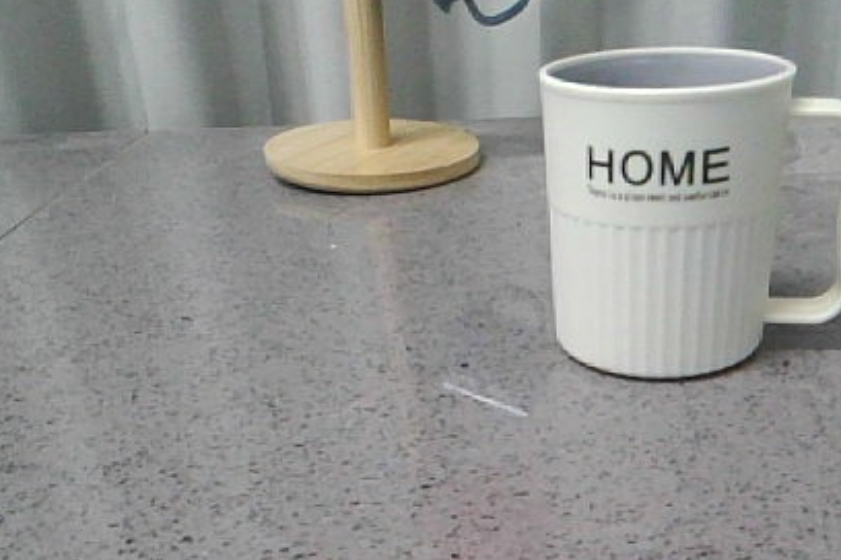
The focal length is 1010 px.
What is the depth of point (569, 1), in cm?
73.5
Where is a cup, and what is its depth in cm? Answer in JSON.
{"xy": [681, 211], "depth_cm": 31.8}
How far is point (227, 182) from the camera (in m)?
0.589
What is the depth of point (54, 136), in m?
0.708
